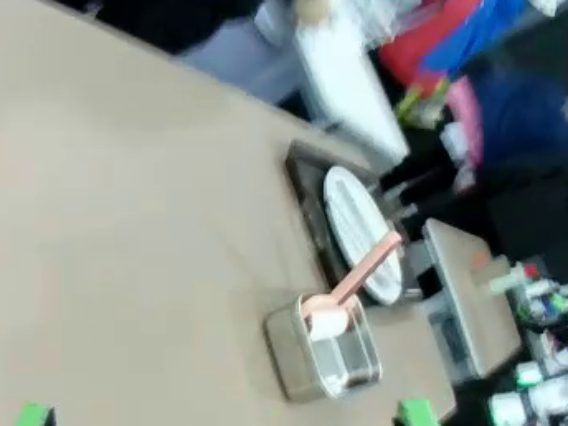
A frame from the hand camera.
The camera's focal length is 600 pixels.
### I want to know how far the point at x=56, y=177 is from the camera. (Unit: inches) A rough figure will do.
19 in

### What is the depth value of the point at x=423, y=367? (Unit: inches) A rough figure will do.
43 in

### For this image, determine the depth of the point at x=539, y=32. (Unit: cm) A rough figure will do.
442 cm

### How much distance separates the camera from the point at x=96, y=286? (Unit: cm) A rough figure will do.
48 cm

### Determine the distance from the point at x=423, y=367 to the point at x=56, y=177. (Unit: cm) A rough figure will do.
82 cm

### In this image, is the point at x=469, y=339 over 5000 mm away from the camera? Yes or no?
No

